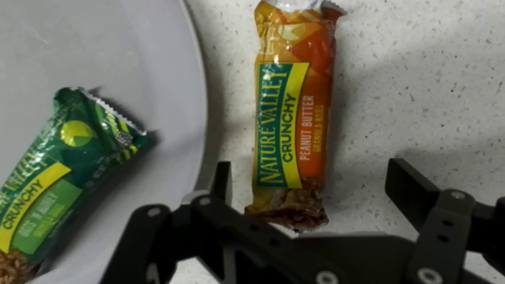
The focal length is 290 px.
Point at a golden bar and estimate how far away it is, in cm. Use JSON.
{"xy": [294, 118], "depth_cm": 14.9}
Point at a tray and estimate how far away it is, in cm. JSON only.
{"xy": [165, 71], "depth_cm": 16.2}
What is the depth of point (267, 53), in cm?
14.5
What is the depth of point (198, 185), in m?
0.184
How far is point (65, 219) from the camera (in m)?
0.162
